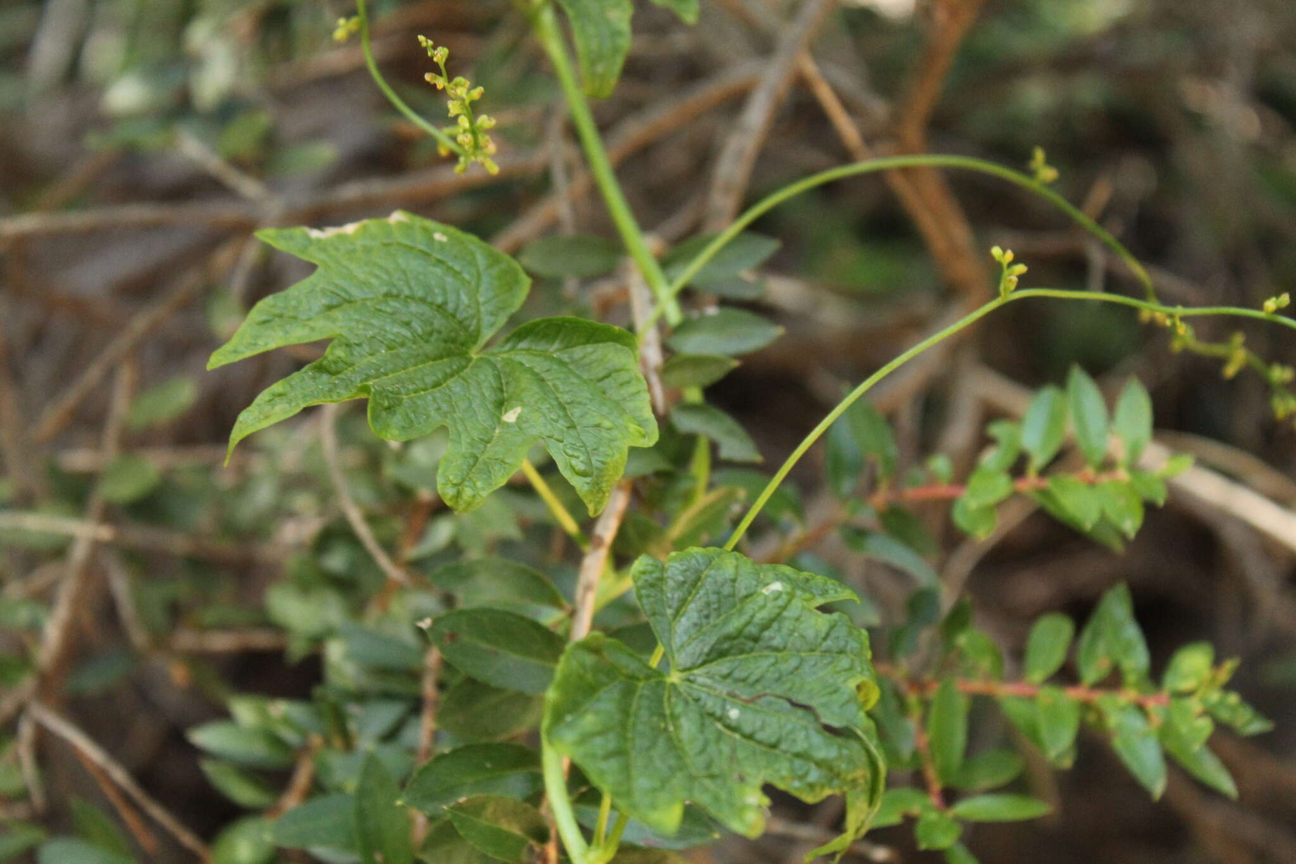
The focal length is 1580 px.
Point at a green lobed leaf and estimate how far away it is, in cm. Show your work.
Location: (445, 359)
Endpoints: (278, 293), (655, 437)
Apparent size = sqrt((655 - 278)^2 + (437 - 293)^2) = 404 px
Actual size: about 7.3 cm
Depth = focal length * actual size / apparent size = 1580 * 7.3 / 404 = 28.5 cm
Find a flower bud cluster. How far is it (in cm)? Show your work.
Location: (463, 113)
Endpoints: (425, 37), (492, 173)
Apparent size = sqrt((492 - 425)^2 + (173 - 37)^2) = 152 px
Actual size: about 2.8 cm
Depth = focal length * actual size / apparent size = 1580 * 2.8 / 152 = 29.1 cm
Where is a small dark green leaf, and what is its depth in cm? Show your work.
Location: (474, 775)
Endpoints: (405, 792), (539, 762)
Apparent size = sqrt((539 - 405)^2 + (792 - 762)^2) = 137 px
Actual size: about 2.6 cm
Depth = focal length * actual size / apparent size = 1580 * 2.6 / 137 = 30.0 cm
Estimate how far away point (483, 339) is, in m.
0.30
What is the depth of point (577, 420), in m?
0.28
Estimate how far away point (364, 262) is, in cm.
29.6
